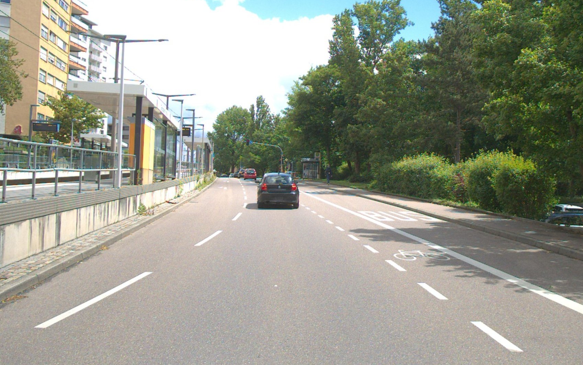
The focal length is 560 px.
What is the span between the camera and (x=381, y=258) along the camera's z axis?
10.0m

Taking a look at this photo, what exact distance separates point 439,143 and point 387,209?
2264 centimetres

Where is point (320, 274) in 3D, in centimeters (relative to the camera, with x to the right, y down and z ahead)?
(44, 134, 852)

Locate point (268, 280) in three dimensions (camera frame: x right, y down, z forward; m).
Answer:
(-0.33, 1.33, 7.96)

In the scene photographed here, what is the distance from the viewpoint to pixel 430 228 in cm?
1570

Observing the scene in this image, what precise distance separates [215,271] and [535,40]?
10.3 meters

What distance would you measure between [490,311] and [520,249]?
573 centimetres

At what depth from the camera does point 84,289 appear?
726 centimetres

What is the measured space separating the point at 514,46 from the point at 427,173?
14159mm

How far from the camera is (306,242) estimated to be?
1214 centimetres

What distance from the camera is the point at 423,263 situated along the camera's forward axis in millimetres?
9554

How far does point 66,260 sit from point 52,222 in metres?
1.16

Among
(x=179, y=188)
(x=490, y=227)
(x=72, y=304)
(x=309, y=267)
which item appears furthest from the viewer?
(x=179, y=188)

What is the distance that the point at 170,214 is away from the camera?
19609 mm

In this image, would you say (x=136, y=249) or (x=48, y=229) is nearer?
(x=48, y=229)

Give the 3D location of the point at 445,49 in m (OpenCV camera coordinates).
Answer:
(10.54, -8.63, 37.47)

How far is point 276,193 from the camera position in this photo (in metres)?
22.0

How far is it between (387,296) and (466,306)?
1033 millimetres

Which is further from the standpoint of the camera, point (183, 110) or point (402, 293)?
point (183, 110)

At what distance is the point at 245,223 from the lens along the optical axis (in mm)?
16538

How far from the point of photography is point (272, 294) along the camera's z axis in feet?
23.2

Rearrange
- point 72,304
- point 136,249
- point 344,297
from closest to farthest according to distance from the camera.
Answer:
point 72,304 → point 344,297 → point 136,249

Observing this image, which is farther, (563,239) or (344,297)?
(563,239)
